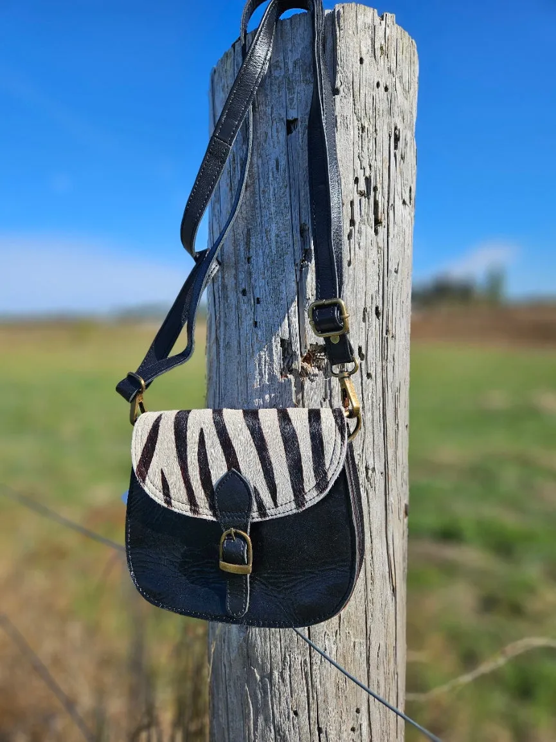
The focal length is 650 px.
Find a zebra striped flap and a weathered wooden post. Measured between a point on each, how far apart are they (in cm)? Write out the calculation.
Zebra striped flap: at (244, 447), depth ≈ 54.2 cm
Weathered wooden post: at (295, 367), depth ≈ 58.4 cm
Offset across the image ≈ 8.0 cm
Depth offset = 58.4 − 54.2 = 4.2 cm
Total distance = √(offset across the image² + depth offset²) = √(8.0² + 4.2²) = 9.0 cm
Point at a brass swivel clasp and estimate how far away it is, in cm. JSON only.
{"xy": [349, 398], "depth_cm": 53.7}
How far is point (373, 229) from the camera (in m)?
0.589
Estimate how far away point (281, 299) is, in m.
0.584
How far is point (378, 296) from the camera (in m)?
0.596
